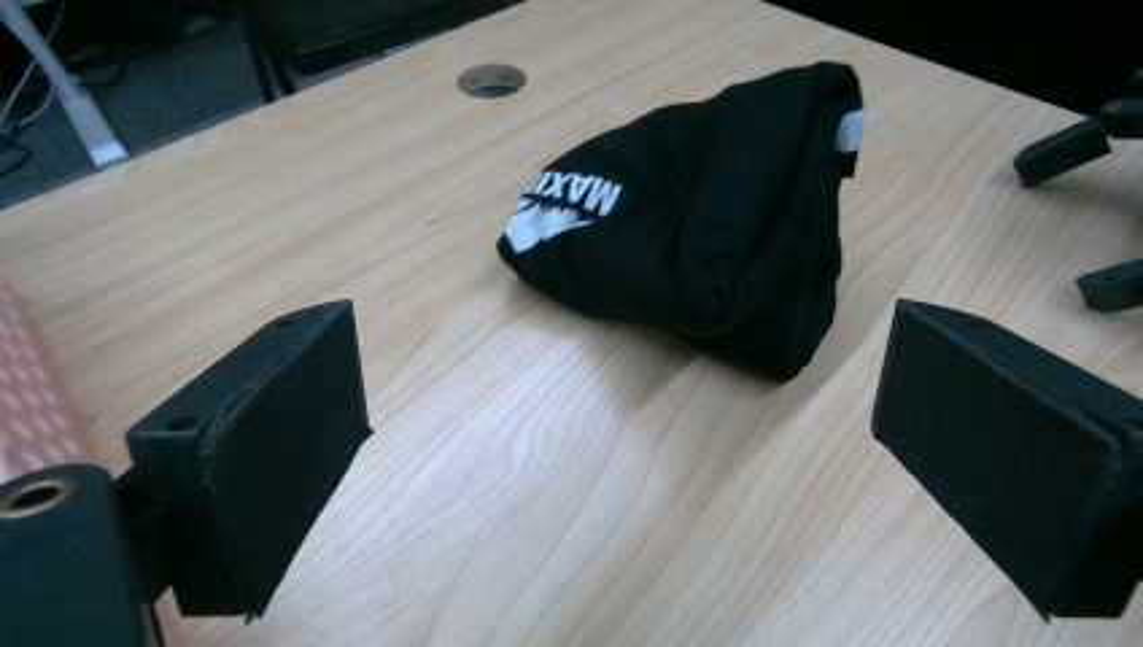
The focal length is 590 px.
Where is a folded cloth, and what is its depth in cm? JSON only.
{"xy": [702, 225], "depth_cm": 20.8}
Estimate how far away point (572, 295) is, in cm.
26.8
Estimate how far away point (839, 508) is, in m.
0.220
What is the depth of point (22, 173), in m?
1.396
